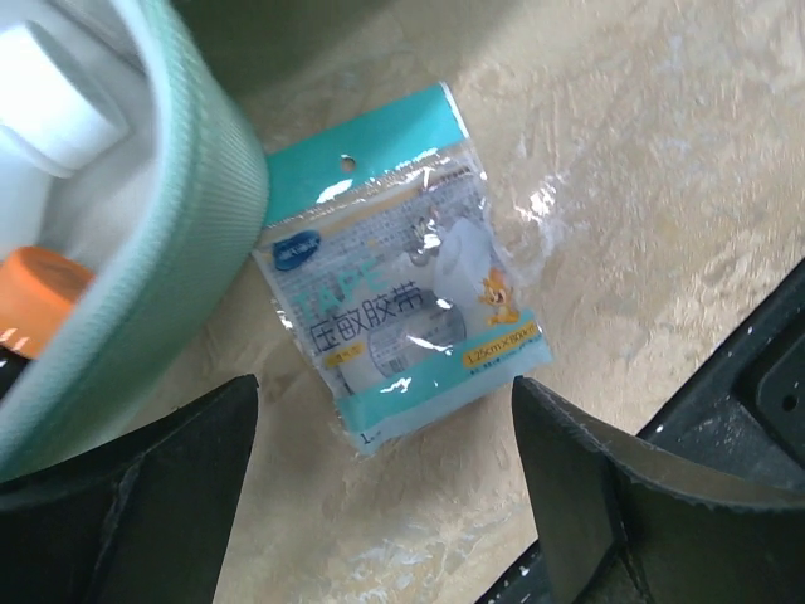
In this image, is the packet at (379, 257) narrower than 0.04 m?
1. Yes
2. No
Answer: 2
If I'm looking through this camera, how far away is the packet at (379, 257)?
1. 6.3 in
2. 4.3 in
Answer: 1
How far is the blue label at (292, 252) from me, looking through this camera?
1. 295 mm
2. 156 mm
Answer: 2
